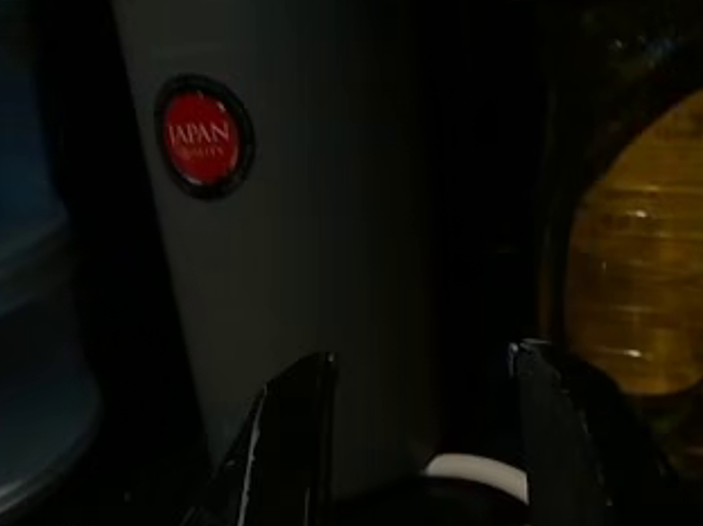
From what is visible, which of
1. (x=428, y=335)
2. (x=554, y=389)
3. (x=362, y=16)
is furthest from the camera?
(x=428, y=335)

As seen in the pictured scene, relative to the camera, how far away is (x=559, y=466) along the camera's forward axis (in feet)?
0.308

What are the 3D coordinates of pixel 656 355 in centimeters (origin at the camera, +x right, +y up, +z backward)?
(12.8, -3.8, -38.2)

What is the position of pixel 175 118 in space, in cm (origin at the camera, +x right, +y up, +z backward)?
(-6.7, 5.5, -34.3)

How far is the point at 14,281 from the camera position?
37.7cm

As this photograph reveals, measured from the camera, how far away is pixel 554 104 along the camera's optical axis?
0.363m

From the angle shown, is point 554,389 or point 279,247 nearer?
point 554,389

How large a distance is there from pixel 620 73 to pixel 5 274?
10.17 inches

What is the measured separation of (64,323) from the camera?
49.6 centimetres

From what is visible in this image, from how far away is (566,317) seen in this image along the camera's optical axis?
39.7cm

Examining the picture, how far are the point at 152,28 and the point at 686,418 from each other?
0.877ft

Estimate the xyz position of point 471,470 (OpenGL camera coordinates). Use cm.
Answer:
(5.0, -8.7, -38.5)

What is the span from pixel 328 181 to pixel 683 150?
14.0 cm

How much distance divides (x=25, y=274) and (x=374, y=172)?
0.155 meters

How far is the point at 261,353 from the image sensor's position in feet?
1.194

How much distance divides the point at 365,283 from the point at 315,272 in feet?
0.069

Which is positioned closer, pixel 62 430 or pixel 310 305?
pixel 310 305

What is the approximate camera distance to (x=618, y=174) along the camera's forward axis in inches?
14.58

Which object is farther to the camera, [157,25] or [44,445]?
[44,445]

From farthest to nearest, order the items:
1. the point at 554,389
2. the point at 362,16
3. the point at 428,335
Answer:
the point at 428,335 > the point at 362,16 > the point at 554,389

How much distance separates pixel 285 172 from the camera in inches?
13.29

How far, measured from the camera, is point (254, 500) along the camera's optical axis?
0.261 ft

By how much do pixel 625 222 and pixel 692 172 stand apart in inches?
1.31
